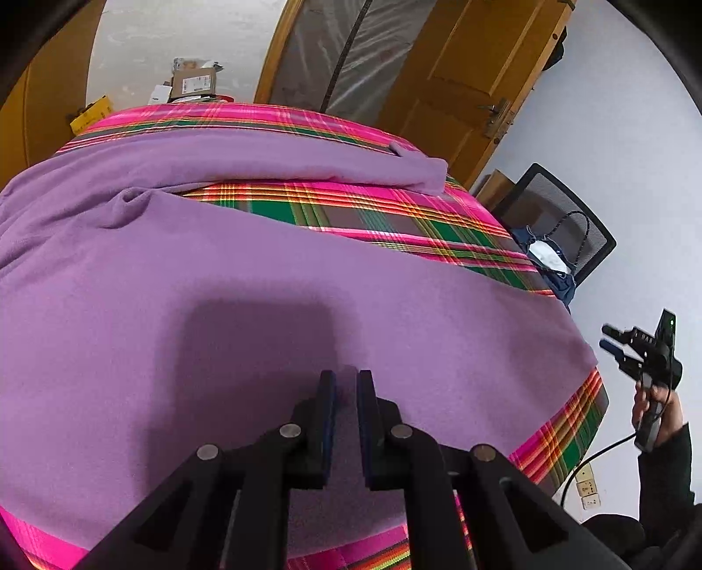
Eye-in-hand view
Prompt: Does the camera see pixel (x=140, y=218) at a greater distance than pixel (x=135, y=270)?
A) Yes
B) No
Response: A

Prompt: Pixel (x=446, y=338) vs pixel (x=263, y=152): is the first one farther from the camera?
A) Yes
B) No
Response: B

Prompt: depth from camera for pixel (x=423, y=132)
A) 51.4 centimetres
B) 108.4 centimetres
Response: B

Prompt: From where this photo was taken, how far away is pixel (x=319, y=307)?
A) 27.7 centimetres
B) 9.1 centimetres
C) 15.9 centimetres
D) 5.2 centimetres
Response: C

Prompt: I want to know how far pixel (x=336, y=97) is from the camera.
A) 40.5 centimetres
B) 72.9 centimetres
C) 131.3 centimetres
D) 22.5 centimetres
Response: C

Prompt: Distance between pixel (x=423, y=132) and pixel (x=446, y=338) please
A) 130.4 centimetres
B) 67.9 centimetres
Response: A

